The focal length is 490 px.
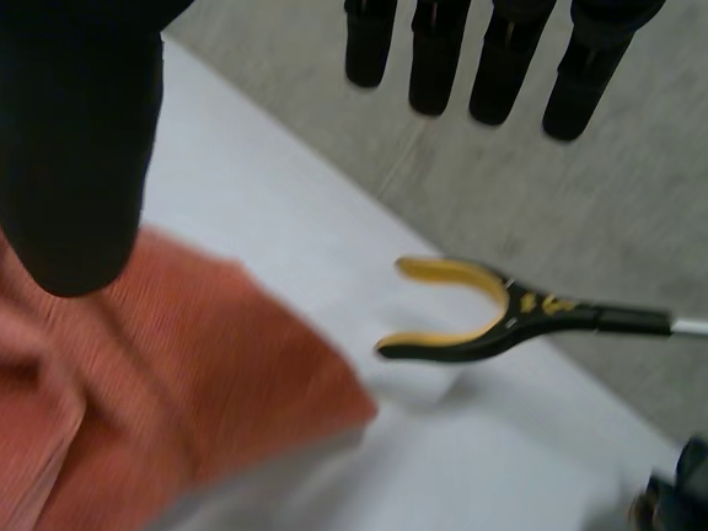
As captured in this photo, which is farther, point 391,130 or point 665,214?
point 391,130

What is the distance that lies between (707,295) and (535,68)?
1.129 feet

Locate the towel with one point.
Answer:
(124, 380)

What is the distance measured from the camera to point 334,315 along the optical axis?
0.457 metres

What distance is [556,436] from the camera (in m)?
0.486

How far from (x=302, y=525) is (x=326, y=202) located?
452 millimetres

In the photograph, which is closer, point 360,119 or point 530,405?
point 530,405

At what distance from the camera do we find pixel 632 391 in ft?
2.065

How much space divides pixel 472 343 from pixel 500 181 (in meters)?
0.387

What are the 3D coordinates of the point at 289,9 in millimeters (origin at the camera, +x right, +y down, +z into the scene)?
(-104, -415, 770)

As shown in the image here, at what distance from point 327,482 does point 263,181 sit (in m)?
0.406

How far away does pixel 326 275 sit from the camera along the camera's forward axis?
0.505 meters

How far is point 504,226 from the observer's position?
67.0 cm

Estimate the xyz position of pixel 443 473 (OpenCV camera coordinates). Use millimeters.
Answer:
(67, 156, 364)

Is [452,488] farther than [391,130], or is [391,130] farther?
[391,130]

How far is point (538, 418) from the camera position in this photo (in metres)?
0.497

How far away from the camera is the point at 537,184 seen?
0.637 m

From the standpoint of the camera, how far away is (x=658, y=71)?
1.790 feet
